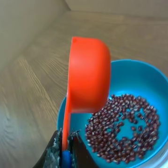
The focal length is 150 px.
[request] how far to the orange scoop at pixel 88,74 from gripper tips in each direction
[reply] 1.1 cm right; 3.7 cm up; 1.7 cm forward
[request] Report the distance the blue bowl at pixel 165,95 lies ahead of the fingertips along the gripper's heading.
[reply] 10.5 cm
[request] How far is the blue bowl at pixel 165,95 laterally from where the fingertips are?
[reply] 12.6 cm right
